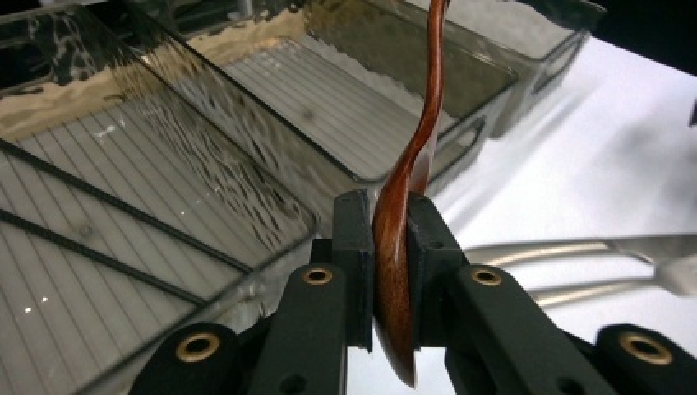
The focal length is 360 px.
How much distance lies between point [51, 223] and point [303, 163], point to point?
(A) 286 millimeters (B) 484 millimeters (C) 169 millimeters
(C)
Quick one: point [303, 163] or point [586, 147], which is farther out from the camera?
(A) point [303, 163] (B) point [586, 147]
(B)
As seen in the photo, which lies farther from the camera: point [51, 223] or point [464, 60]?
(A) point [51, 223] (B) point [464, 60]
(B)
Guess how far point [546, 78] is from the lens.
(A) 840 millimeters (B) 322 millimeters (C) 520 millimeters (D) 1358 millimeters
(B)
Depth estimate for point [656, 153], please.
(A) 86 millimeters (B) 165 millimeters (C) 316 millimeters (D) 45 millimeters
(C)
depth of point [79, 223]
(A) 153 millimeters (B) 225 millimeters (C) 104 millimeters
(B)
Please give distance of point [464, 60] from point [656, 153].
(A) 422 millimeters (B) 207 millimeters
(B)
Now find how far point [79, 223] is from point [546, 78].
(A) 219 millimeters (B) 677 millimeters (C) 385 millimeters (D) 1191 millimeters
(C)
